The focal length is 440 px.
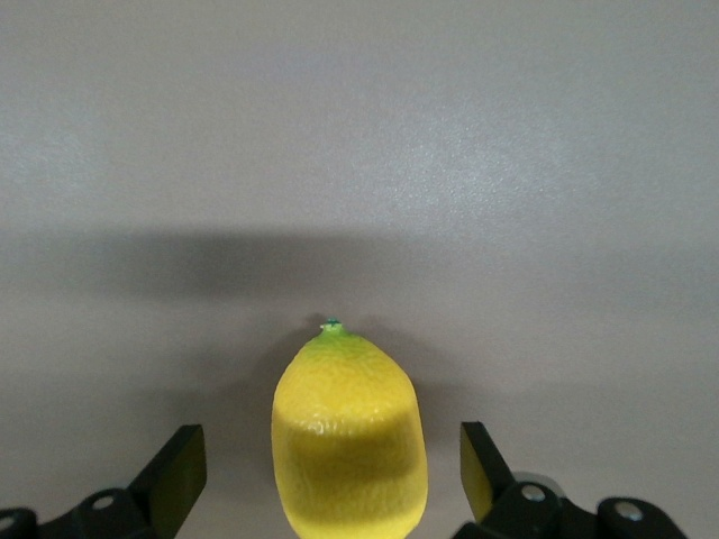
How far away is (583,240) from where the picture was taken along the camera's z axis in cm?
19.5

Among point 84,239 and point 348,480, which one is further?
point 84,239

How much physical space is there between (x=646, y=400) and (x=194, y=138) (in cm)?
24.1

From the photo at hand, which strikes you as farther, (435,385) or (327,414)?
(435,385)

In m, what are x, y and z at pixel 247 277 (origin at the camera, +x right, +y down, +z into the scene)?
(-0.052, 0.003, 0.198)

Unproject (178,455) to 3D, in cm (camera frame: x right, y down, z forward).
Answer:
(-5.4, 5.4, 12.7)

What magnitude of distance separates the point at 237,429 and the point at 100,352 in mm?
74

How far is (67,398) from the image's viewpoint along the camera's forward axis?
205mm

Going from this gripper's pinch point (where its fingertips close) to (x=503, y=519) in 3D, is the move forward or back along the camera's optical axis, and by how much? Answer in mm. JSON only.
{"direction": "back", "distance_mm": 70}

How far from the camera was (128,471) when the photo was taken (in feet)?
0.688

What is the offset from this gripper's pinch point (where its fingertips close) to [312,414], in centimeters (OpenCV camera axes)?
(-0.7, -0.8, -0.7)

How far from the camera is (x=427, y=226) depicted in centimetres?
19.5

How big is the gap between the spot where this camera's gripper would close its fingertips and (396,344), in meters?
0.053

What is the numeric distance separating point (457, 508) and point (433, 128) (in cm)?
18.1

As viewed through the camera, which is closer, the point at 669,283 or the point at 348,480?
the point at 348,480

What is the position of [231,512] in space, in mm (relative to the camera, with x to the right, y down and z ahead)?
(-64, 119, 213)

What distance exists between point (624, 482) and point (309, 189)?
0.679ft

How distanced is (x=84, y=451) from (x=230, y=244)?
12.6 cm

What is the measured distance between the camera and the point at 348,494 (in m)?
0.150

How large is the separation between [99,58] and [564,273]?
226 mm

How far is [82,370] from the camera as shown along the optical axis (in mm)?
203

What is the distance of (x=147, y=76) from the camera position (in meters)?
0.186

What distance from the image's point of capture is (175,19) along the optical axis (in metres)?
0.183

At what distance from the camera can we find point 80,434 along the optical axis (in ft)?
0.680

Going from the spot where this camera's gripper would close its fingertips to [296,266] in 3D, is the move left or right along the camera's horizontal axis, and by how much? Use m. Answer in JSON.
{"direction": "left", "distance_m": 0.019}
